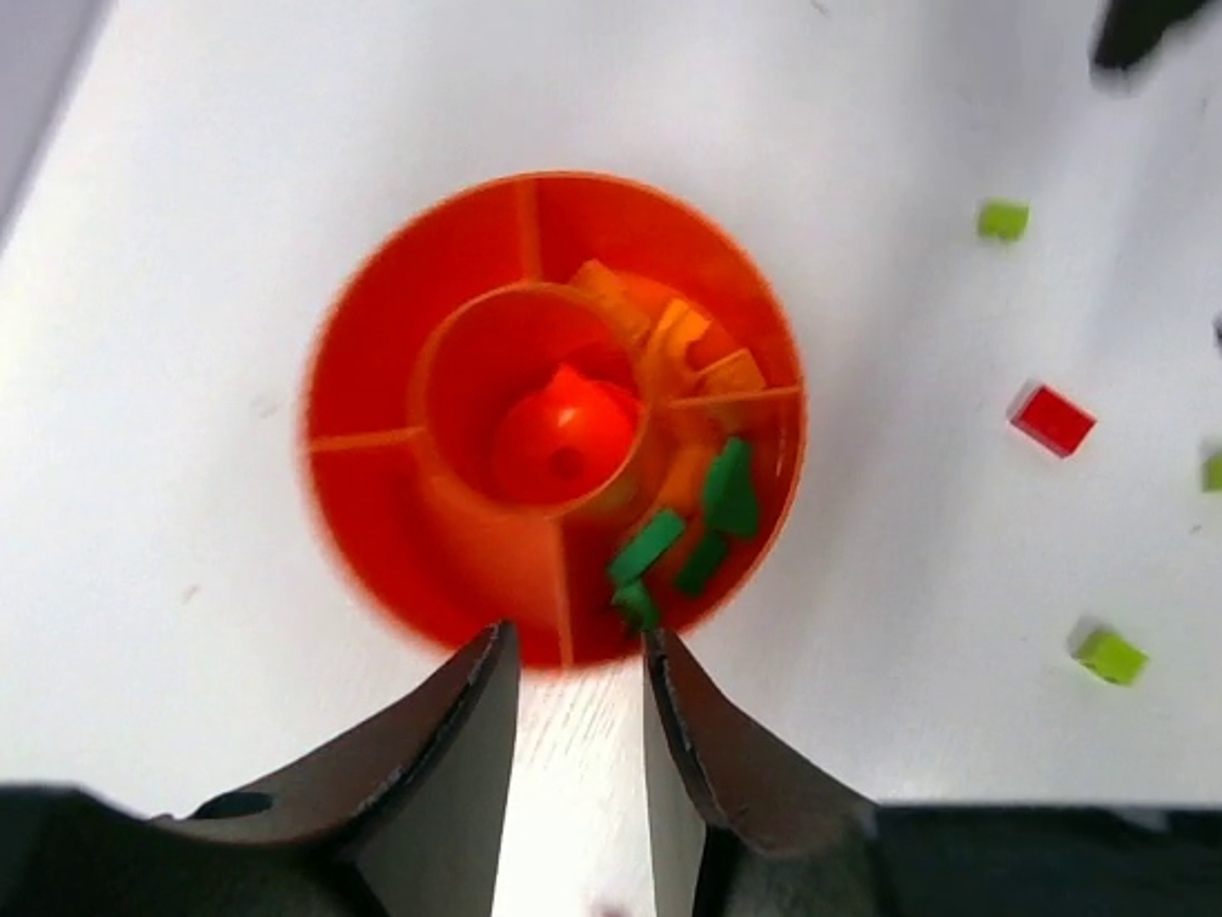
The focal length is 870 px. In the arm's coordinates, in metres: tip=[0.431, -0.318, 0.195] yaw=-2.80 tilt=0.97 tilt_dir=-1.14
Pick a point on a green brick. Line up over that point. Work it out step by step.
Green brick: at (1107, 655)
Spot straight below the gripper: (663, 627)
Gap right in the picture ≈ 0.159 m
Gap up in the picture ≈ -0.008 m
Picture right, in the arm's axes = (cos(yaw), sin(yaw)) = (cos(-2.80), sin(-2.80)) = (-0.942, -0.335)
Picture up, in the arm's axes = (-sin(yaw), cos(yaw)) = (0.335, -0.942)
Move = gap right · picture right + gap up · picture up = 0.159 · (-0.942, -0.335) + (-0.008) · (0.335, -0.942) = (-0.152, -0.046) m
New position = tip + move = (0.431, -0.318) + (-0.152, -0.046) = (0.279, -0.364) m
Length of the move = √((-0.152)² + (-0.046)²) = 0.159 m
Lined up already (within 0.02 m)? 0.159 ≥ 0.02, so no
